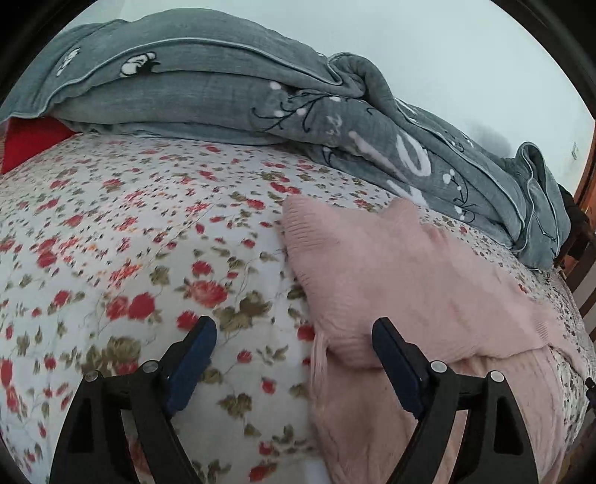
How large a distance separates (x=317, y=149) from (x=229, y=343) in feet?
1.176

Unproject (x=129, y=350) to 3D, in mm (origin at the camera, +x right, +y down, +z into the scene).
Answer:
(-86, 48, 89)

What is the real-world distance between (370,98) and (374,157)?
0.442 feet

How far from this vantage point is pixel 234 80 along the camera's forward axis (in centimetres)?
27.5

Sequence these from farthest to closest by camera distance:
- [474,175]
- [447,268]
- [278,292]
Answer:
[474,175] > [447,268] > [278,292]

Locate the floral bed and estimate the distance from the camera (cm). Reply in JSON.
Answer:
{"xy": [130, 231], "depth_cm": 14.6}

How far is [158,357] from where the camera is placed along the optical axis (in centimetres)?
9.6

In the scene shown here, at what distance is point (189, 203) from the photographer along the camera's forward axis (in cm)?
19.2

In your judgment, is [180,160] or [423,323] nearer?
[423,323]

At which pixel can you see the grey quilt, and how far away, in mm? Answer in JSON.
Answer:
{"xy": [261, 93], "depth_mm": 293}

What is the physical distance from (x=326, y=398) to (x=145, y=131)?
479mm

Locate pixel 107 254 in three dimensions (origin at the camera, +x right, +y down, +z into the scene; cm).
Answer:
(-13.4, -0.3, 12.4)

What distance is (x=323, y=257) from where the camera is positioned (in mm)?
159

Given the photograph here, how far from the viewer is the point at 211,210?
19.4cm

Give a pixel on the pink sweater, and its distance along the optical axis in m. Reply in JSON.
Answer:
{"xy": [428, 276], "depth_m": 0.191}

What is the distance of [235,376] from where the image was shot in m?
0.103

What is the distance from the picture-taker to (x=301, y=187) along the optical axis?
29.3 centimetres

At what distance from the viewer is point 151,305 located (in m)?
0.113

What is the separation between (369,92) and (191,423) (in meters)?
0.508

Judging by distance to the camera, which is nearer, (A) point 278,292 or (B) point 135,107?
(A) point 278,292
